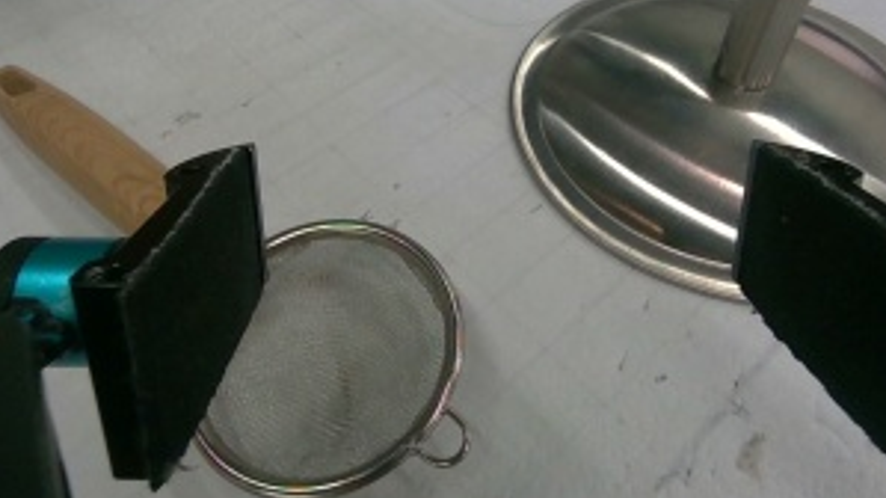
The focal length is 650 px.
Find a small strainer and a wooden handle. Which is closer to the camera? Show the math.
Small strainer: pixel (330, 404), depth ≈ 16.2 cm
Wooden handle: pixel (84, 149), depth ≈ 19.7 cm
Depths: 16.2 < 19.7
Closer to the camera: small strainer
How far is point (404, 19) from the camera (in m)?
0.27
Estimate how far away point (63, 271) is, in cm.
7.2
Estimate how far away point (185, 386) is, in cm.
7.4
